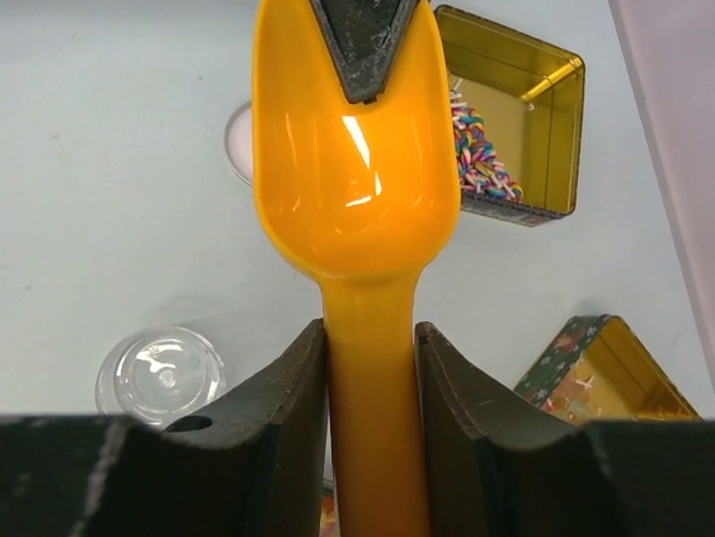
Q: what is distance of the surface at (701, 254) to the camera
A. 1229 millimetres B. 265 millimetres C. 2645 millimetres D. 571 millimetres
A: D
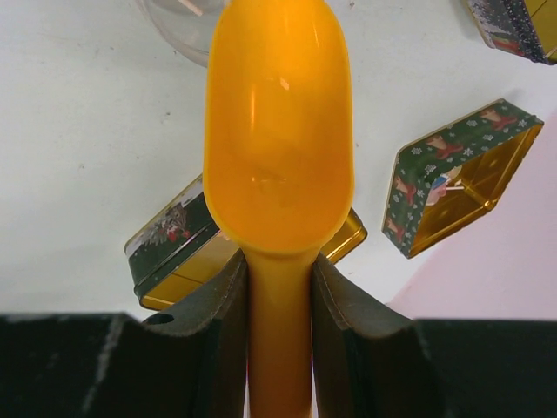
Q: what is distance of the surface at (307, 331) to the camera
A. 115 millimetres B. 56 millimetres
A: A
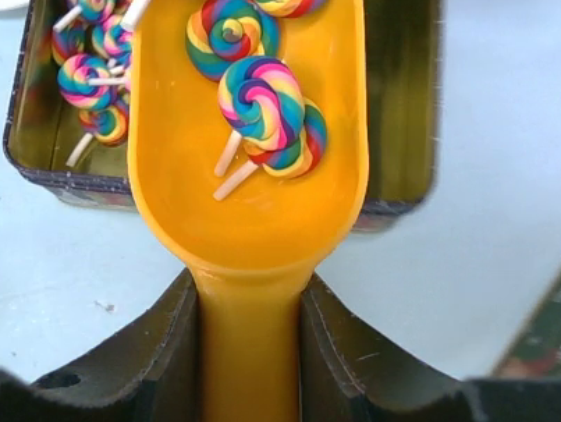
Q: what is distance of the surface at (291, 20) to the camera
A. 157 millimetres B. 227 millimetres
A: A
